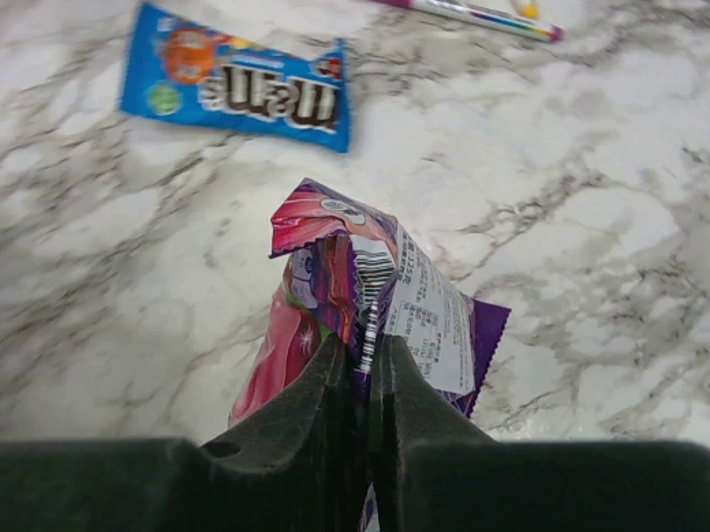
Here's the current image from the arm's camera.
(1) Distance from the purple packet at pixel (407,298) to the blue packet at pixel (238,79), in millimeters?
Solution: around 208 mm
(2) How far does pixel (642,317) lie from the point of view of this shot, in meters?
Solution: around 0.318 m
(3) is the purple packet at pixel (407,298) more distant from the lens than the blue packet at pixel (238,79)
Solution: no
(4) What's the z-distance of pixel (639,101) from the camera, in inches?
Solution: around 13.6 in
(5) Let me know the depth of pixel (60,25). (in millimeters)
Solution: around 338 mm
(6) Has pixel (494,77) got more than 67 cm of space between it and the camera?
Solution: no
